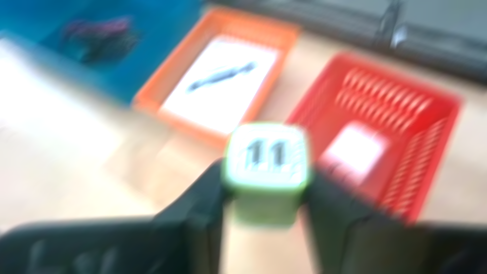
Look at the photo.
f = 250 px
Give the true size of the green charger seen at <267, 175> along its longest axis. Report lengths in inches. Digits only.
1.8
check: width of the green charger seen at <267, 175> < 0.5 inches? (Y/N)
N.
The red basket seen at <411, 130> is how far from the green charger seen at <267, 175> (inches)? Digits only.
9.0
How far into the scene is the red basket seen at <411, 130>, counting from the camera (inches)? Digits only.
9.8
